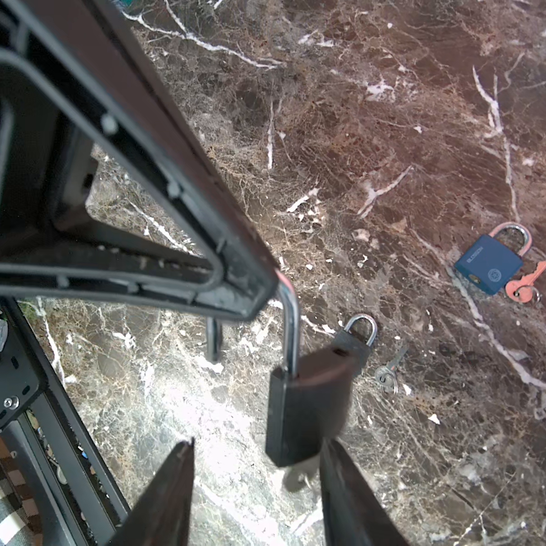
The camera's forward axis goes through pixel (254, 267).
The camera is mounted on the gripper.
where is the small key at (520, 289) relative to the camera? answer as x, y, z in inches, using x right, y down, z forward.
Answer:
(8.8, 0.2, 10.2)
